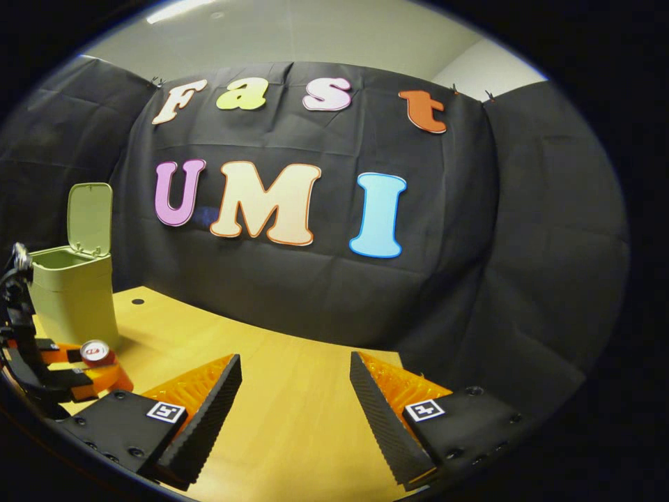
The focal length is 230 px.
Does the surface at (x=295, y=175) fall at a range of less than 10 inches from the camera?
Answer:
no
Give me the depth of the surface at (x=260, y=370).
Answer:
approx. 19.5 inches
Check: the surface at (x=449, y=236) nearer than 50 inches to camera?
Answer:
yes
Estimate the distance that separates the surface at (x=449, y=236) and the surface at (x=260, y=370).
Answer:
approx. 29.4 inches
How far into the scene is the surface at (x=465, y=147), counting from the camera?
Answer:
approx. 28.1 inches
